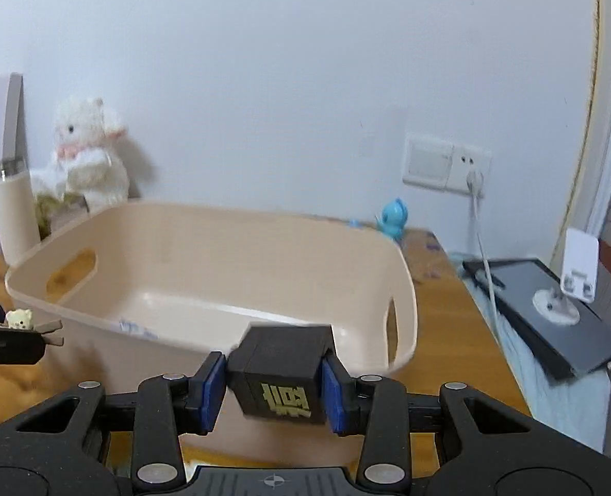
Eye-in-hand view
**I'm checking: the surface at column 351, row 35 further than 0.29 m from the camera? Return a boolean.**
True

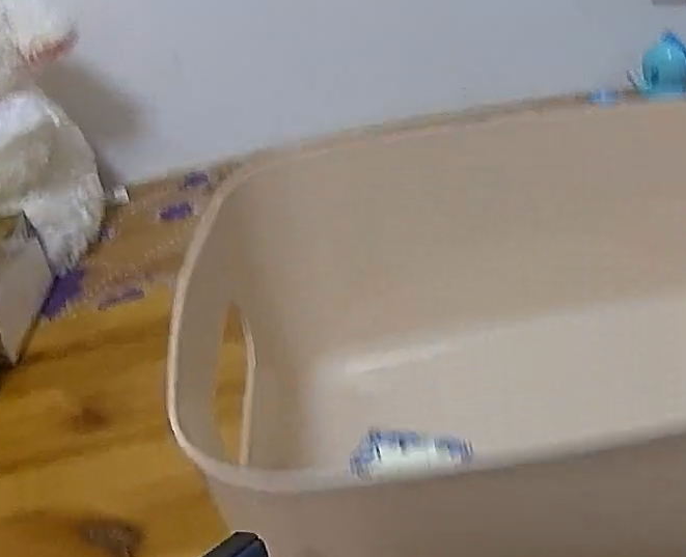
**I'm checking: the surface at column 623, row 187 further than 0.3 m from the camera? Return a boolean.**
True

